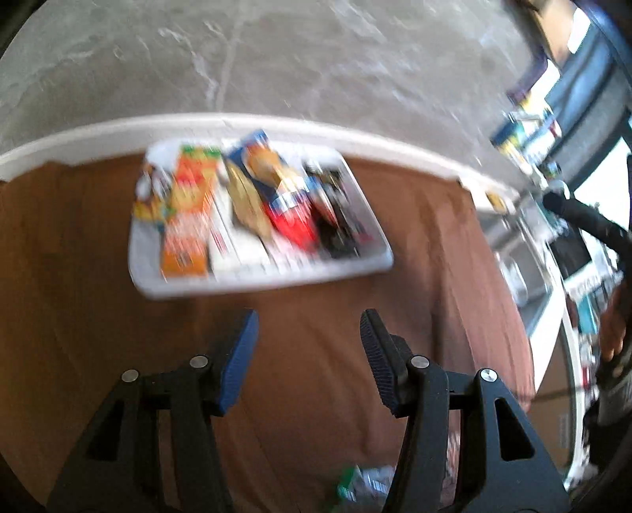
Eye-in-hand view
Depth of the tray from the viewer (centimeters)? Round it. Leave out the unit.
Answer:
29
Looking at one of the packets, how wide is it (centimeters)? Round it. Leave out the unit.
Answer:
3
what depth is the packets at
[centimeters] Round it. Leave out the unit.
Answer:
24
